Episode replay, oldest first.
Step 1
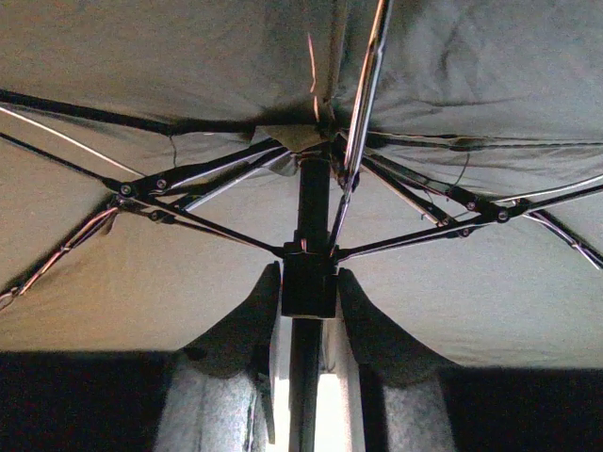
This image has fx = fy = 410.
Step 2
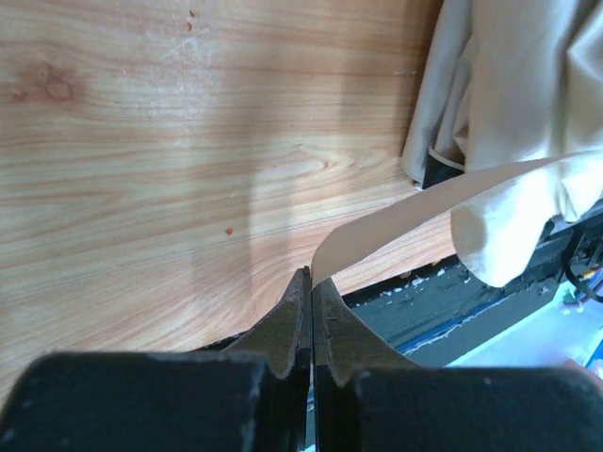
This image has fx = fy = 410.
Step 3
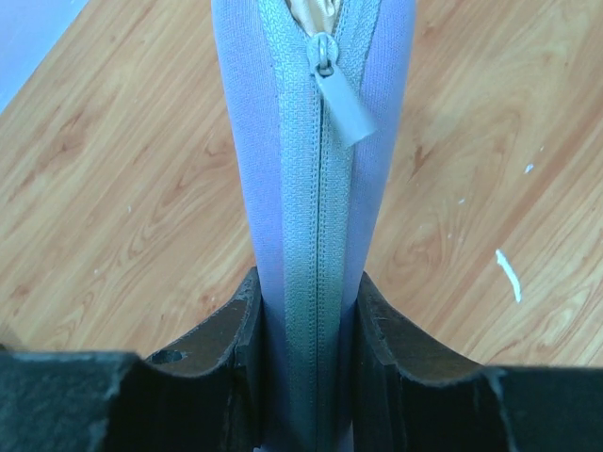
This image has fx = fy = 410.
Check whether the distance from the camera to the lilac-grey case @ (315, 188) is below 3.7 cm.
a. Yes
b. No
b
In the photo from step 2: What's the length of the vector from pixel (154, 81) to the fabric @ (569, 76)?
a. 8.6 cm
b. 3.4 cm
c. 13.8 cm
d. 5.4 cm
c
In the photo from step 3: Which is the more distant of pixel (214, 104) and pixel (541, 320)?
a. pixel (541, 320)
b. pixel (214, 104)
b
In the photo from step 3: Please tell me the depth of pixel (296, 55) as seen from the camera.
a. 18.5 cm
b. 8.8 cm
b
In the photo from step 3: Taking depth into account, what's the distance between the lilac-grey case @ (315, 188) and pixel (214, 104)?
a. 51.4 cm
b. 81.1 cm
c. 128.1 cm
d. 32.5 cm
d
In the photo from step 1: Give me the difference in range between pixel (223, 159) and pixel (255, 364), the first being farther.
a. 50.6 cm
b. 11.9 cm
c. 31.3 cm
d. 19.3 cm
b
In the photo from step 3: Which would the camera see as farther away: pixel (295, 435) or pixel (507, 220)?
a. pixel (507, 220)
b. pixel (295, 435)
a
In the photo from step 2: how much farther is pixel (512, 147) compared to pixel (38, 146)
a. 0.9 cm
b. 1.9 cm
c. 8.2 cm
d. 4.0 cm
d
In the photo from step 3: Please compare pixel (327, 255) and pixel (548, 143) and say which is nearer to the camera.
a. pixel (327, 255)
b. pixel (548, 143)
a
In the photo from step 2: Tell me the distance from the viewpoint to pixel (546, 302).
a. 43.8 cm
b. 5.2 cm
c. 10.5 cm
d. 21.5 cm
a
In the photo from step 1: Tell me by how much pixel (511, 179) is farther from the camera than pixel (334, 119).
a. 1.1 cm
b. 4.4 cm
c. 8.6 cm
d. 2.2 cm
b
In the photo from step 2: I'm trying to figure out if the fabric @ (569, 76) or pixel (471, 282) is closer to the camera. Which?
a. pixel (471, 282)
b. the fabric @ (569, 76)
b
